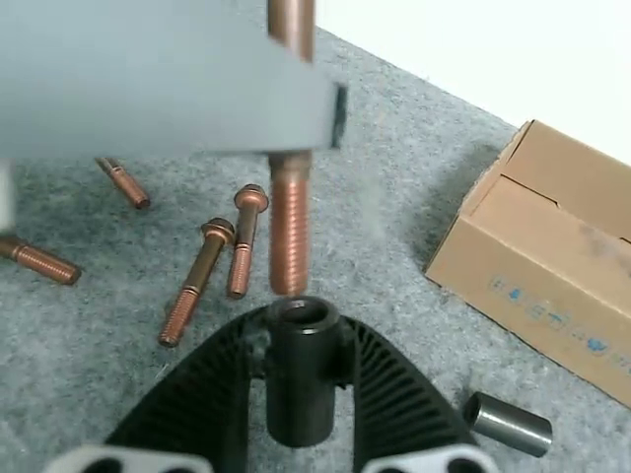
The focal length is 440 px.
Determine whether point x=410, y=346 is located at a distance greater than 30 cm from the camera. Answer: no
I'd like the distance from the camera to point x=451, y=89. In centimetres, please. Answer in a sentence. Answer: The estimated depth of point x=451, y=89 from the camera is 45.8 cm.
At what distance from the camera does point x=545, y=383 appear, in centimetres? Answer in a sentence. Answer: Point x=545, y=383 sits 23.7 cm from the camera.
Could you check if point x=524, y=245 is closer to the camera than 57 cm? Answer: yes
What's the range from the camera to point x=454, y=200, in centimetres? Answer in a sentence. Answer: The z-distance from the camera to point x=454, y=200 is 33.1 cm.
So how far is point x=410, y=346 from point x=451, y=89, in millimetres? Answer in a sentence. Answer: The distance of point x=410, y=346 from point x=451, y=89 is about 318 mm.
